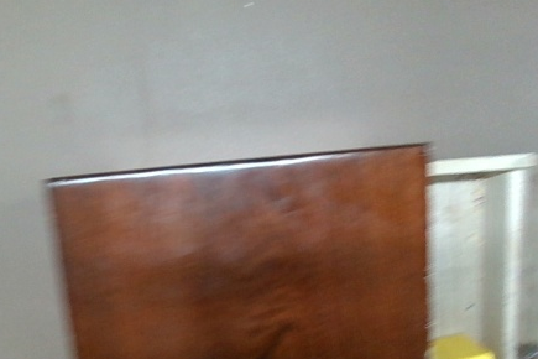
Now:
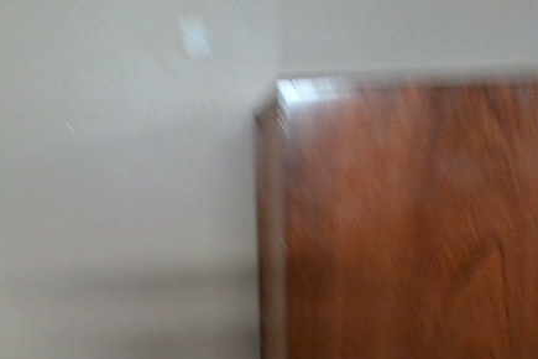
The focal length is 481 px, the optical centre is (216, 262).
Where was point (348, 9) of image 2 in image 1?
[208, 69]
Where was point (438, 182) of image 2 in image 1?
[221, 267]
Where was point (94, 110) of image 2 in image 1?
out of view
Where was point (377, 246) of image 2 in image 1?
[167, 334]
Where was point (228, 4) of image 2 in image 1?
[88, 72]
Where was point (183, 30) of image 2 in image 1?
[47, 100]
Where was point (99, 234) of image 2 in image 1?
out of view
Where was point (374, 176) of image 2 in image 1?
[153, 264]
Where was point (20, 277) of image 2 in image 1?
out of view
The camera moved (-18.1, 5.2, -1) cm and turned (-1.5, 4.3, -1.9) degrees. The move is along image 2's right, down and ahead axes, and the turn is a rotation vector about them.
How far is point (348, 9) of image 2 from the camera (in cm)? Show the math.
Same point in image 1: (208, 69)
Lens distortion: small
Corrected for the turn = (208, 69) rotated by (1.5, -4.3, 1.9) degrees = (178, 53)
Shift in x = 178 - 348 = -170 px
Pixels from centre = 178 - 216 = -38 px
Depth = (focal length × move right - pixels from centre × move ahead) / shift = (481 × (-18.1) - (-38) × (-1)) / (-170) = (-8706.1 - 38) / (-170) = -8744.1 / (-170) = 51.4 cm
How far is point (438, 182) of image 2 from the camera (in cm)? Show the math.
Same point in image 1: (221, 267)
Lens distortion: small
Corrected for the turn = (221, 267) rotated by (1.5, -4.3, 1.9) degrees = (185, 254)
Shift in x = 185 - 438 = -253 px
Pixels from centre = 185 - 216 = -31 px
Depth = (focal length × move right - pixels from centre × move ahead) / shift = (481 × (-18.1) - (-31) × (-1)) / (-253) = (-8706.1 - 31) / (-253) = -8737.1 / (-253) = 34.5 cm
